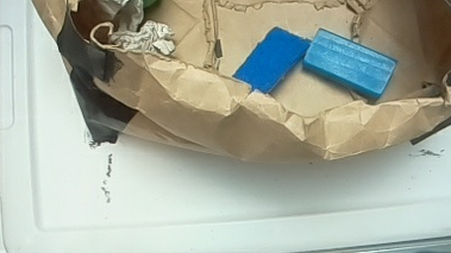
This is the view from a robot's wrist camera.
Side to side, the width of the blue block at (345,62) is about 3.1 cm.
